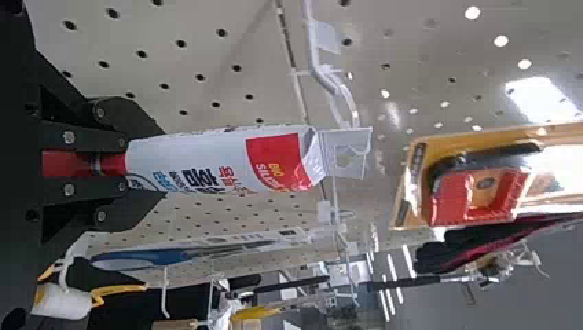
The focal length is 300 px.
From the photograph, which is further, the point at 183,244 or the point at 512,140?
the point at 183,244

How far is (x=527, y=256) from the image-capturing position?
1.774ft

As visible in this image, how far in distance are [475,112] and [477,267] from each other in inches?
14.10

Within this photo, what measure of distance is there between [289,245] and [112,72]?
0.684 feet

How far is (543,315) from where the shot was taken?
7.183 ft

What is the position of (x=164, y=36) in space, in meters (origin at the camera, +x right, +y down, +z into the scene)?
(-0.085, -0.087, 0.195)

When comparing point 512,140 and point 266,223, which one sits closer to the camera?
point 512,140

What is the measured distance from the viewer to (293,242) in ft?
0.927

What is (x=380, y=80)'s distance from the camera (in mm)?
242

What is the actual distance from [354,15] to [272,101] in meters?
0.090

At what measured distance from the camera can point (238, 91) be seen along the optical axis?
23.8 cm

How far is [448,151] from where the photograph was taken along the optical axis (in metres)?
0.210

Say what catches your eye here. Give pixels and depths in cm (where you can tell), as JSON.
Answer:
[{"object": "white hook", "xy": [330, 83], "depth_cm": 12.2}, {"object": "white pegboard", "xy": [206, 62], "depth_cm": 21.4}, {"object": "red glue tube", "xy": [227, 156]}]

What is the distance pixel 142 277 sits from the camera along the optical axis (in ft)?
1.885

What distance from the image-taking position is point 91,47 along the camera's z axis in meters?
0.195

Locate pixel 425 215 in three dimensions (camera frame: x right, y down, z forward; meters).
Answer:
(0.116, 0.041, 0.261)

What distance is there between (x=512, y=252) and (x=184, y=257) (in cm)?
51.8
